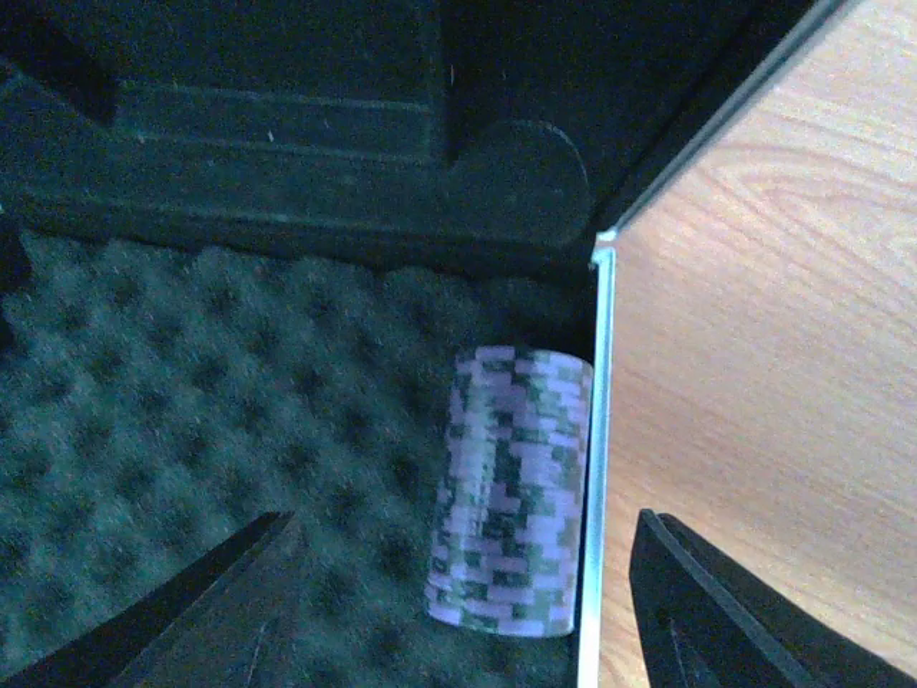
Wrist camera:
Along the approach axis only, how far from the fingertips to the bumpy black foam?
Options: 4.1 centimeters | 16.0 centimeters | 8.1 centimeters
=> 8.1 centimeters
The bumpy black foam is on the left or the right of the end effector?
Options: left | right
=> left
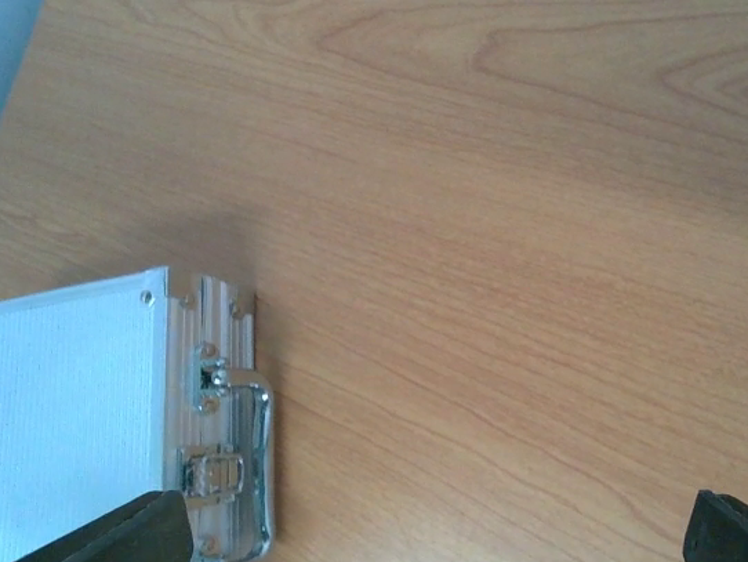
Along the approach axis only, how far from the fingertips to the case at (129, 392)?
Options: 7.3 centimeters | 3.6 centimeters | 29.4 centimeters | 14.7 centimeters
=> 14.7 centimeters
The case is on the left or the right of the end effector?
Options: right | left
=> left
